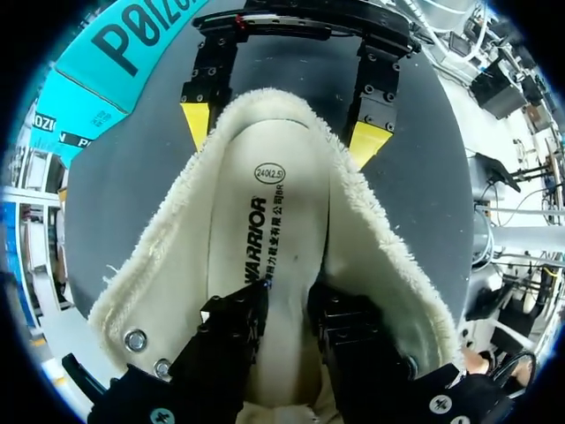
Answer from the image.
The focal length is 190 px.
(1) For my depth test, please say which of the surface at (336, 312) and the white insole at (269, 220) is the farther object.
Solution: Probably the white insole at (269, 220).
(2) Which is the closer of the two, the surface at (218, 123) or the surface at (231, 141)?
Solution: The surface at (218, 123) is closer to the camera.
(3) Which is closer to where the photo was taken from, the surface at (177, 138) or the surface at (317, 206)?
Solution: The surface at (317, 206) is closest.
(4) How much is the distance from the white insole at (269, 220) to the surface at (177, 138)? Roughly is fine.
Solution: Roughly 12 centimetres in a straight line.
